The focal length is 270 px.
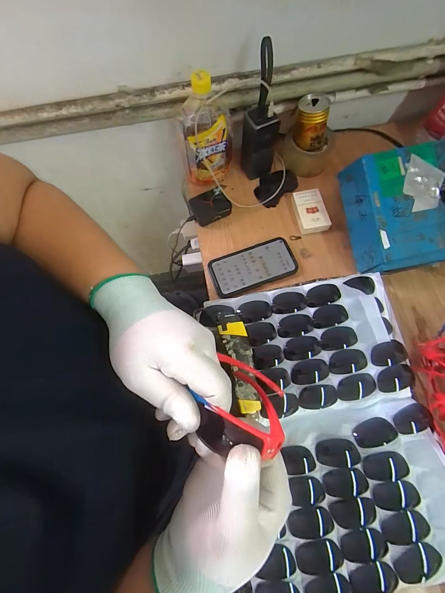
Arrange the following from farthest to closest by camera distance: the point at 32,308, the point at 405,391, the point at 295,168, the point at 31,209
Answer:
the point at 295,168 → the point at 405,391 → the point at 32,308 → the point at 31,209

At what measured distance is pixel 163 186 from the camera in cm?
72.5

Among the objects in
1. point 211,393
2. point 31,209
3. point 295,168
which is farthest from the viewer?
point 295,168

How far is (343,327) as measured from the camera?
409mm

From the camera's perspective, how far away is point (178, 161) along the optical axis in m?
0.635

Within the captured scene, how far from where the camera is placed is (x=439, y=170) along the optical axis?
1.449 ft

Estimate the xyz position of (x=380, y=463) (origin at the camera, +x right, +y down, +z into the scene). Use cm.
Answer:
(21.7, 23.0, 37.0)

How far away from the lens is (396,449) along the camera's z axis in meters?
0.349

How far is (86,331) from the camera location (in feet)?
1.061

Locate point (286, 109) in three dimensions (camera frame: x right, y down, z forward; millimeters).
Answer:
(134, -391, 559)

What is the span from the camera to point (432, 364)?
0.445 m

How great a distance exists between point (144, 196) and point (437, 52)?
0.698m

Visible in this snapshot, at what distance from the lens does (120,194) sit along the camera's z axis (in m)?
0.735

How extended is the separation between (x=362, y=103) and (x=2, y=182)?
0.698 meters

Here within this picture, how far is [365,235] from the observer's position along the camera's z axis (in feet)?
1.525

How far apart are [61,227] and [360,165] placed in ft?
1.489

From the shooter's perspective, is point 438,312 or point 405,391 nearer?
point 405,391

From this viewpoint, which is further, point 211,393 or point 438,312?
point 438,312

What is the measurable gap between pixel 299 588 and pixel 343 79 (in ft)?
2.644

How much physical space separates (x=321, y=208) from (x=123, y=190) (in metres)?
0.512

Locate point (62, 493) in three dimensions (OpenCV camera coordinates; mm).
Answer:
(-123, 151, 205)

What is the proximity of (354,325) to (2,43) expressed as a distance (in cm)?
62.6

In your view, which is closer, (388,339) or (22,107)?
(388,339)
